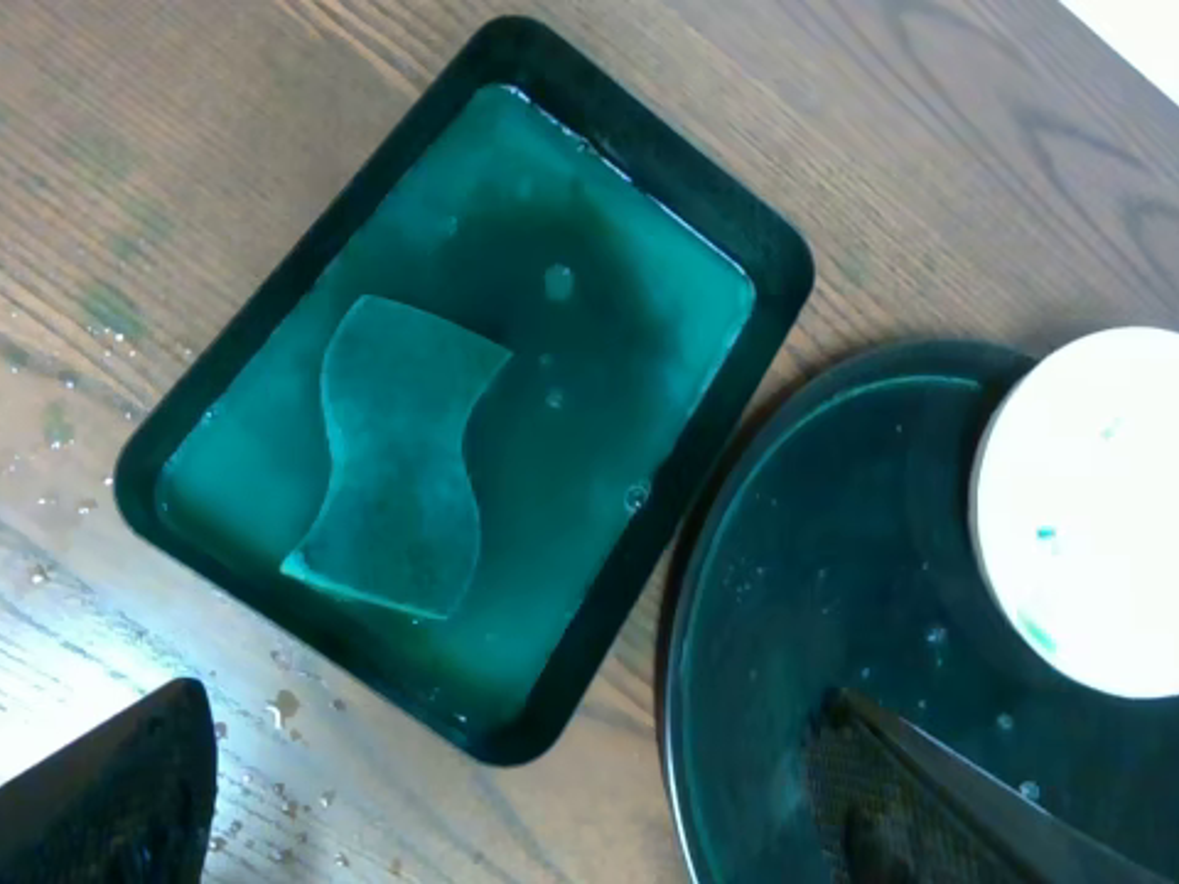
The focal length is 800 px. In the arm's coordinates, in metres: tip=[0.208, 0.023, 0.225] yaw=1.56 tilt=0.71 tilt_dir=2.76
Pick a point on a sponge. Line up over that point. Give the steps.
Sponge: at (389, 462)
Where the gripper would land: (331, 636)
Error right in the image ≈ 0.019 m
Error up in the image ≈ 0.070 m
Image right, in the arm's axes = (cos(yaw), sin(yaw)) = (cos(1.56), sin(1.56)) = (0.011, 1.000)
Image up, in the arm's axes = (-sin(yaw), cos(yaw)) = (-1.000, 0.011)
Move = error right · image right + error up · image up = 0.019 · (0.011, 1.000) + 0.070 · (-1.000, 0.011) = (-0.070, 0.020) m
Target = tip + move = (0.208, 0.023) + (-0.070, 0.020) = (0.138, 0.043) m
Distance to move = √((-0.070)² + 0.020²) = 0.073 m
Lined up to begin with (within 0.02 m)? 0.073 ≥ 0.02, so no
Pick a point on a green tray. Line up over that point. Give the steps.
Green tray: at (160, 467)
Where the gripper would land: (331, 636)
Error right in the image ≈ -0.068 m
Error up in the image ≈ 0.063 m
Image right, in the arm's axes = (cos(yaw), sin(yaw)) = (cos(1.56), sin(1.56)) = (0.011, 1.000)
Image up, in the arm's axes = (-sin(yaw), cos(yaw)) = (-1.000, 0.011)
Move = error right · image right + error up · image up = -0.068 · (0.011, 1.000) + 0.063 · (-1.000, 0.011) = (-0.064, -0.067) m
Target = tip + move = (0.208, 0.023) + (-0.064, -0.067) = (0.144, -0.044) m
Distance to move = √((-0.064)² + (-0.067)²) = 0.093 m
Lined up to begin with (within 0.02 m)? 0.093 ≥ 0.02, so no
